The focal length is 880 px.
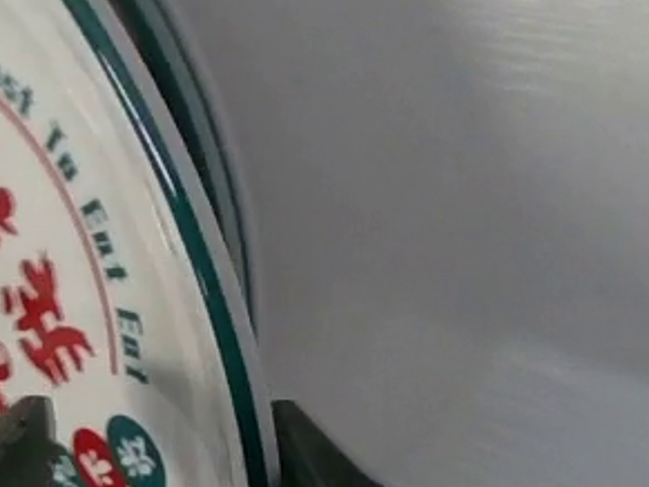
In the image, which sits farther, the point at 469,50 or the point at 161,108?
the point at 469,50

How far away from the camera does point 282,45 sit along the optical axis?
162mm

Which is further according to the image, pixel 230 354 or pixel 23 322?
pixel 23 322

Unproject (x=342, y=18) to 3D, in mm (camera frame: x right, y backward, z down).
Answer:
(3, -156, -38)

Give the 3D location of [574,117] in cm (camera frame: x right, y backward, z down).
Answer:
(3.8, -14.4, -1.9)

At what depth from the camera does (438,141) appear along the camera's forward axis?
0.15 metres

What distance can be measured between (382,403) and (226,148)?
0.215 feet

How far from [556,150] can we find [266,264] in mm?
61

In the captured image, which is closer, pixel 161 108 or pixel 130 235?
pixel 161 108

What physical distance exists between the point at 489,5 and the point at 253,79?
0.04 meters

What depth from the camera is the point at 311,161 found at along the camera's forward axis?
6.60 inches

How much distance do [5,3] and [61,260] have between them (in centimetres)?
4.8

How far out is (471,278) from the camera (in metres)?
0.16

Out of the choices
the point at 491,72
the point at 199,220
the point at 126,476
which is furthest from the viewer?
the point at 126,476

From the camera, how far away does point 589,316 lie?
0.505 feet

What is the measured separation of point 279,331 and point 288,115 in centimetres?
4.6

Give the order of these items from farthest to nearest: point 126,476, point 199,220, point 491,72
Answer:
point 126,476
point 491,72
point 199,220

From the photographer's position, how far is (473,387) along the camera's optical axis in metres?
0.17

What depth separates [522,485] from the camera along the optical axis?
0.17 metres

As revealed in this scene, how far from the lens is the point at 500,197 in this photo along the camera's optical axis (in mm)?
154

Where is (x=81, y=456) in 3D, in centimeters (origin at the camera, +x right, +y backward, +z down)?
(-5.2, -17.9, 4.5)

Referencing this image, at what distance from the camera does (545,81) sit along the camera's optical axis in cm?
14.5
